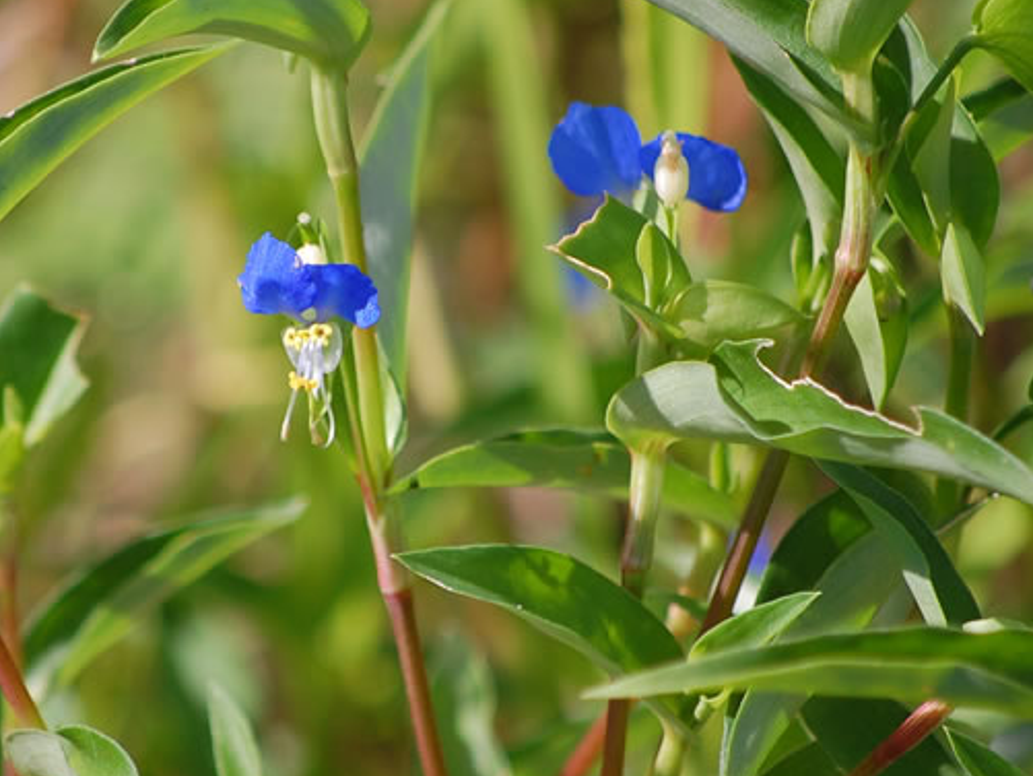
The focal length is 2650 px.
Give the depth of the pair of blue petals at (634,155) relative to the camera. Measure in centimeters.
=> 32.0 cm
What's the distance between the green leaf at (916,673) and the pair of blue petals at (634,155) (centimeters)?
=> 8.2 cm
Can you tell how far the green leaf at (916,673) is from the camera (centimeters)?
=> 26.6 cm
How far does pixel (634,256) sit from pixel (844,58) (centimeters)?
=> 3.3 cm
